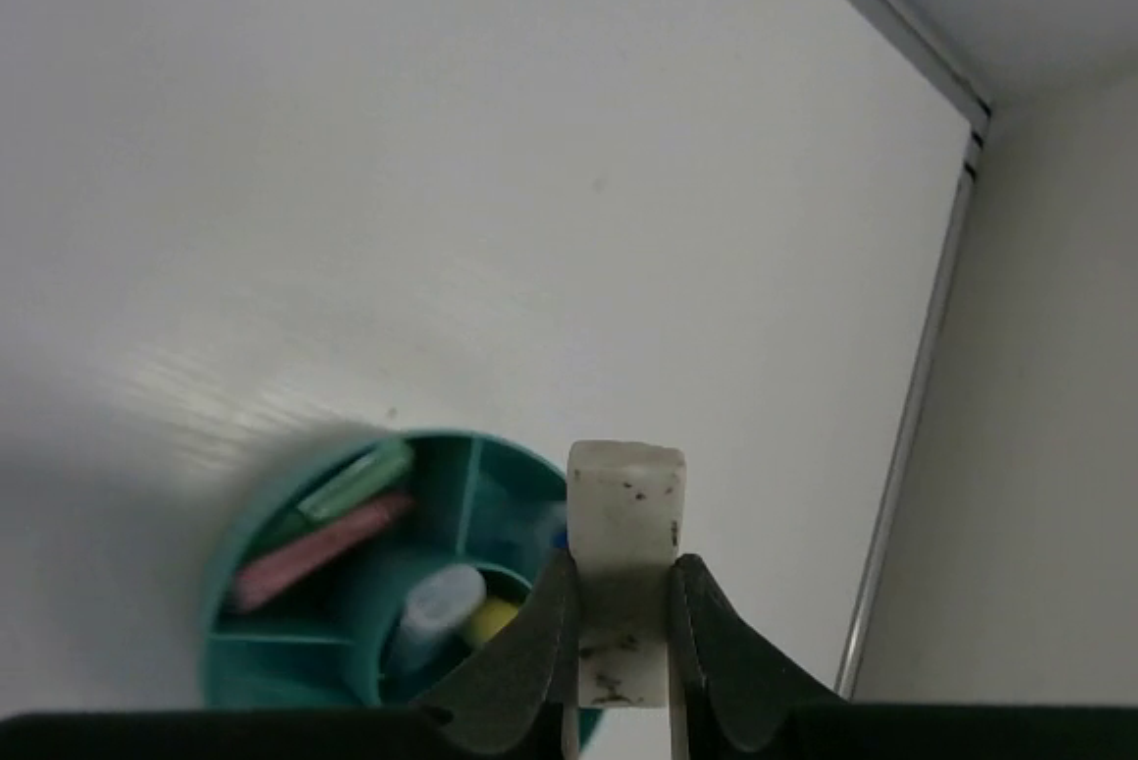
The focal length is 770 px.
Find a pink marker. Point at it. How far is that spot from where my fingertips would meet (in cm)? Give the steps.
Where the fingertips would meet: at (627, 560), depth ≈ 14.9 cm
Pink marker: at (267, 576), depth ≈ 25.4 cm
Forward = object depth - fingertip depth = 25.4 - 14.9 = 10.5 cm
Right of the fingertips ≈ -12.1 cm
Down from the fingertips ≈ 2.1 cm
Straight-line distance = √(forward² + right² + down²) = √(10.5² + (-12.1)² + 2.1²) = 16.2 cm
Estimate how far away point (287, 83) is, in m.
0.32
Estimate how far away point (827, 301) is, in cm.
50.5
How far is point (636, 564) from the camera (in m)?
0.13
